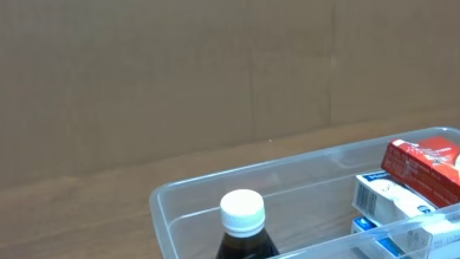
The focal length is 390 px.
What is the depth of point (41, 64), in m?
0.51
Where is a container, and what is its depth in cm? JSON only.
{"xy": [304, 182], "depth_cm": 37.0}
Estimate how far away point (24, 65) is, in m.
0.50
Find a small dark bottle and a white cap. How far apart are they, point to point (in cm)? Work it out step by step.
Small dark bottle: pixel (246, 247), depth ≈ 26.5 cm
White cap: pixel (244, 215), depth ≈ 25.3 cm
Difference in the image plane ≈ 2.3 cm
Depth difference = 26.5 − 25.3 = 1.2 cm
Distance = √(difference in the image plane² + depth difference²) = √(2.3² + 1.2²) = 2.6 cm
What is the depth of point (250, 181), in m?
0.35
